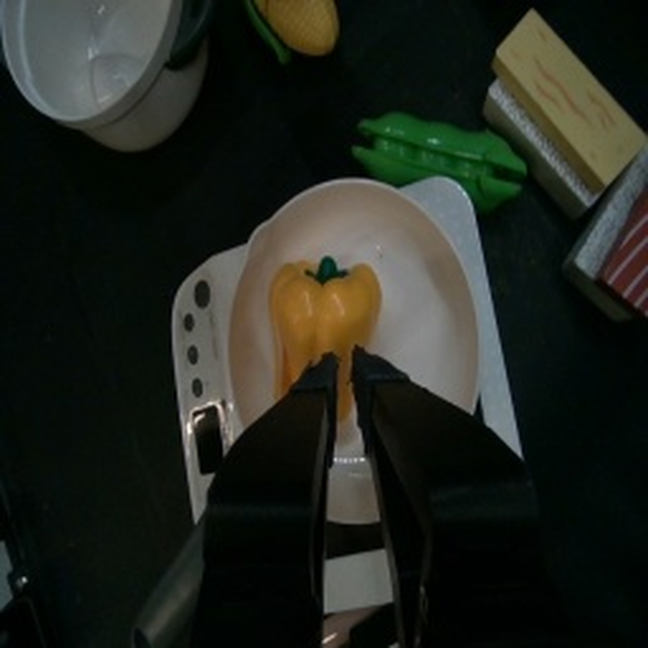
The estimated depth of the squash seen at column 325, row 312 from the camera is 6.6 inches.
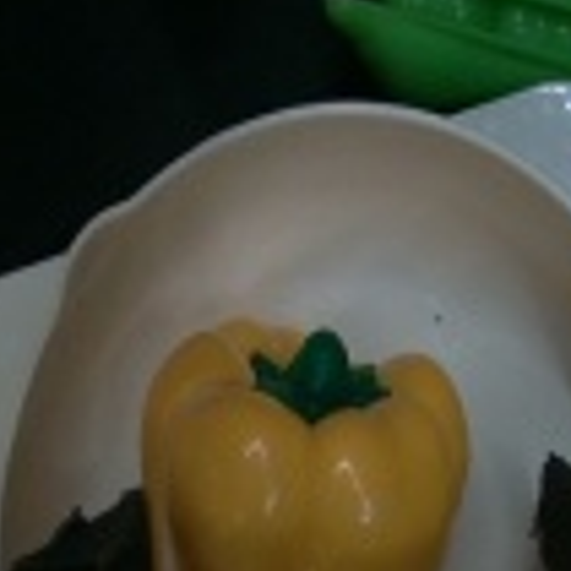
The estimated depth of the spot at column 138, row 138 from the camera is 8.0 inches.
